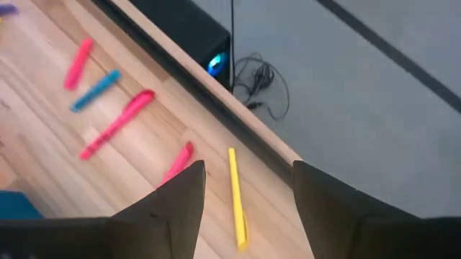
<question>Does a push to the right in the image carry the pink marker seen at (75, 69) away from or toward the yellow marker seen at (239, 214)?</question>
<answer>toward</answer>
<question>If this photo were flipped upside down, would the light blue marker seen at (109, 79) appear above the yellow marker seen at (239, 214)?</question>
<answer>no</answer>
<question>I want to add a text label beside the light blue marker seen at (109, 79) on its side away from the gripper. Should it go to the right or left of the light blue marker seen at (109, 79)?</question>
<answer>left</answer>
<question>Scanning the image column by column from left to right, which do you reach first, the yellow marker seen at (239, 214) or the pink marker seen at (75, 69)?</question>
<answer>the pink marker</answer>
